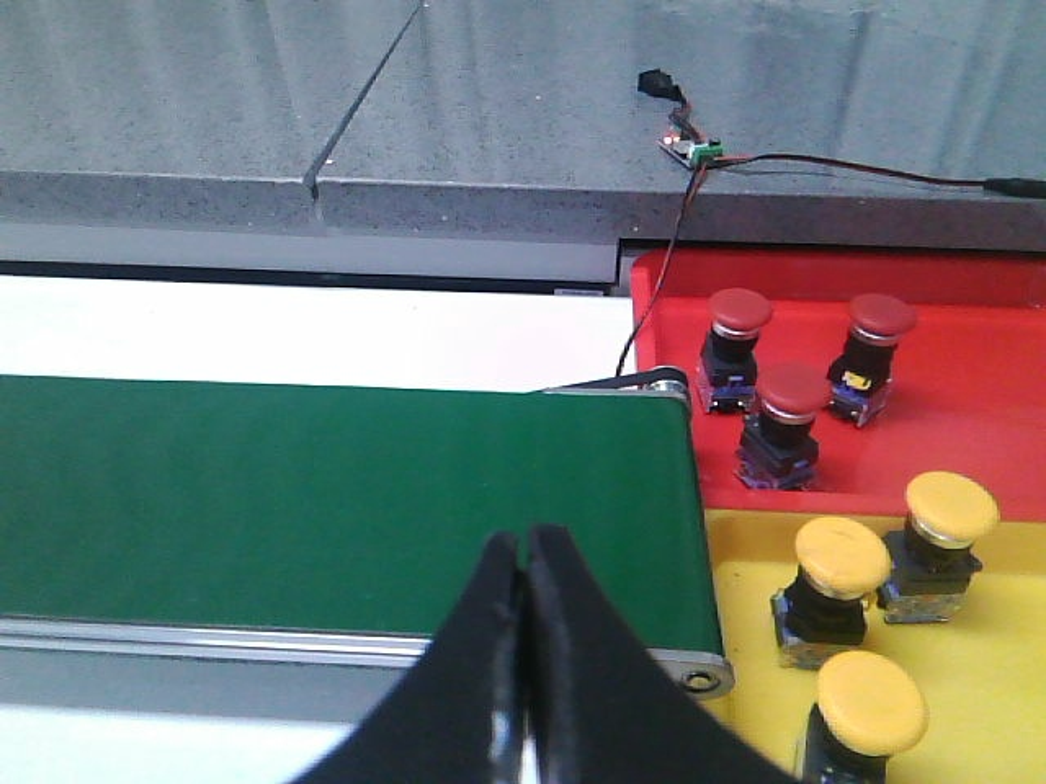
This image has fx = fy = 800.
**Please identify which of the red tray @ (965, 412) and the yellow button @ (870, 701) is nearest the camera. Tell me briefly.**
The yellow button, by the look of it.

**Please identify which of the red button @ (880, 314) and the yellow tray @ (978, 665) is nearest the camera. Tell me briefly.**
The yellow tray, by the look of it.

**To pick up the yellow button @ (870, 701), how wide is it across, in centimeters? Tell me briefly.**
Somewhere near 3.6 cm.

